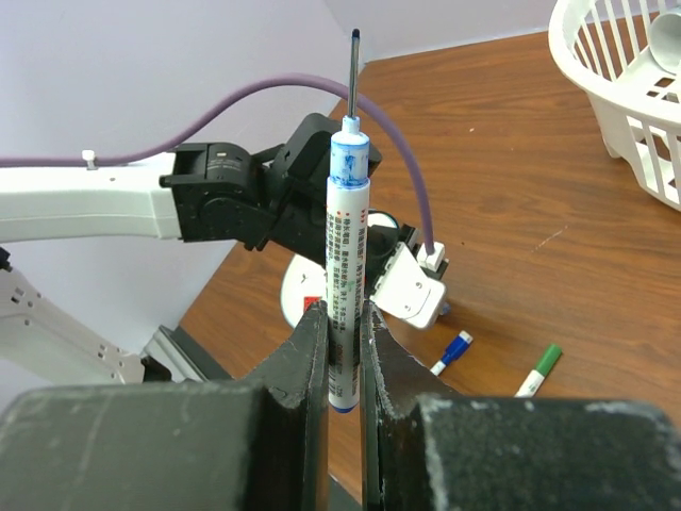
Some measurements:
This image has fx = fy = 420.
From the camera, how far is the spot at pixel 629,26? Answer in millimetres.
479 millimetres
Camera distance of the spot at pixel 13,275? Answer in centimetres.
38.1 centimetres
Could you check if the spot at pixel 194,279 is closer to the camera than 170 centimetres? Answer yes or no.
Yes
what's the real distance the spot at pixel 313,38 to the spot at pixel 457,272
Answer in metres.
0.650 metres
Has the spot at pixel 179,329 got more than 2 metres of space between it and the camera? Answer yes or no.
No
